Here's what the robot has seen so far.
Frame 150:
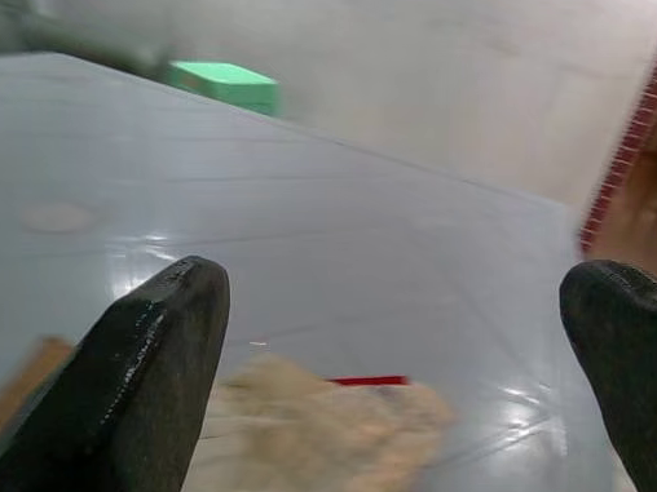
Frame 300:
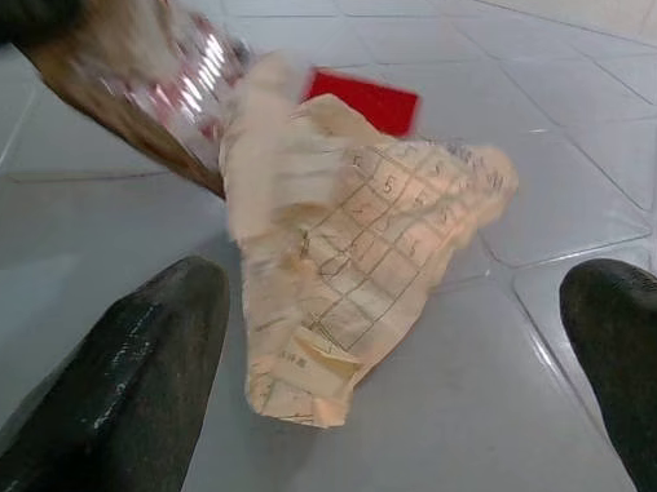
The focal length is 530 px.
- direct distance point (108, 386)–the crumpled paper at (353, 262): 12.7 centimetres
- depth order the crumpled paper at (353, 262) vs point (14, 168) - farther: point (14, 168)
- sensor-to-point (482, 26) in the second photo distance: 50.2 centimetres
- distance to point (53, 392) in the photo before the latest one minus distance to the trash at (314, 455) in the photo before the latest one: -11.1 centimetres
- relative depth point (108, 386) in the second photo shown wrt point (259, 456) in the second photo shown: -7.8 centimetres
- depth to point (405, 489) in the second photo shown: 13.9 centimetres
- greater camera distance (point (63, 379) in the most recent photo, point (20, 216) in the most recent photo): point (20, 216) in the most recent photo
